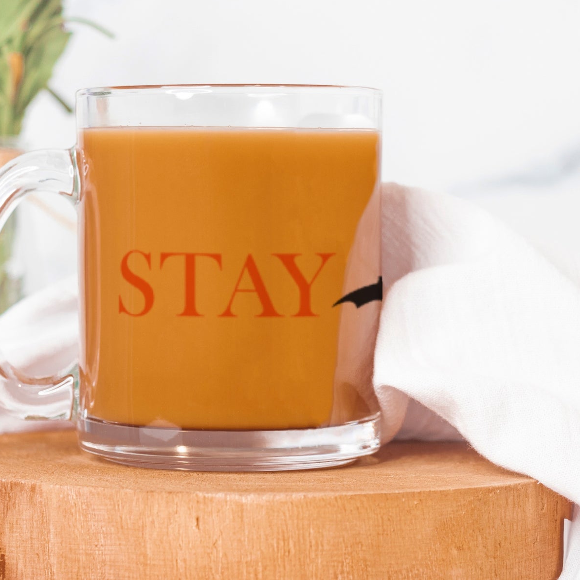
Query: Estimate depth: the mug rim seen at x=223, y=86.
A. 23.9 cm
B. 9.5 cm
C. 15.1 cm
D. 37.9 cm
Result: D
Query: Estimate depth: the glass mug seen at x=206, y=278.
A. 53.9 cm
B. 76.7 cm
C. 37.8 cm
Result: C
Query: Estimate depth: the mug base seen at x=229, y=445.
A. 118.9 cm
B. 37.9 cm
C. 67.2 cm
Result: B
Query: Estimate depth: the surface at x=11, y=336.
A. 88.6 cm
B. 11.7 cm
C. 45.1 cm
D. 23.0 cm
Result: C
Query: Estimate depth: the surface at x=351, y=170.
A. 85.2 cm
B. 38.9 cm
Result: B
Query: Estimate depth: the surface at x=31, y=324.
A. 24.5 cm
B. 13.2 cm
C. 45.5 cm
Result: C
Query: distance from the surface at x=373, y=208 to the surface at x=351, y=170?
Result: 1.6 cm
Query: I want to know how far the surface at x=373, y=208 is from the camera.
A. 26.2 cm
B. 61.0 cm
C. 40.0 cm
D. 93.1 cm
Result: C
